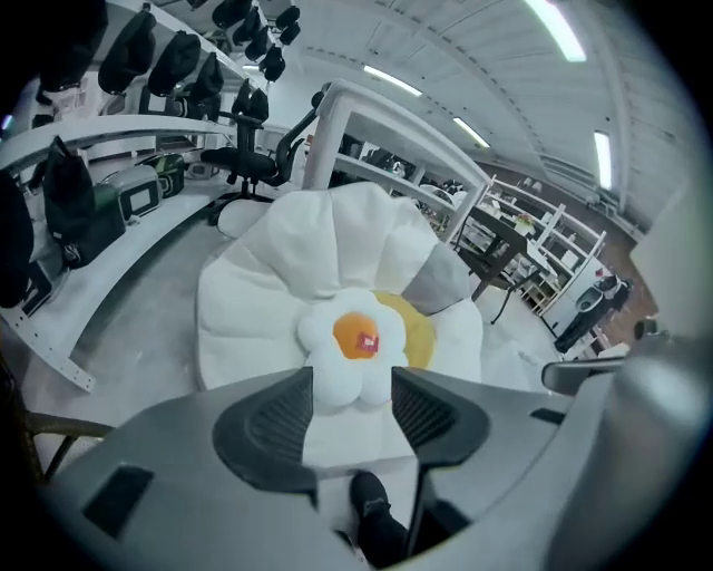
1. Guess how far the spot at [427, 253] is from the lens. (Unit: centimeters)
Its depth is about 64.1cm.
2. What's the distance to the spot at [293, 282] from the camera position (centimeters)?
The camera is 44.3cm from the spot at [293, 282].
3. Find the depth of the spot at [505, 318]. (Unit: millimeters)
Roughly 1422mm from the viewpoint.
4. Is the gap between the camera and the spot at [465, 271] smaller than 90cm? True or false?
true
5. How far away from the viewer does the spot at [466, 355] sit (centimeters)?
Approximately 47.4cm.
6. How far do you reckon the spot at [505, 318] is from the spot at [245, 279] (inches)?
approx 85.1in
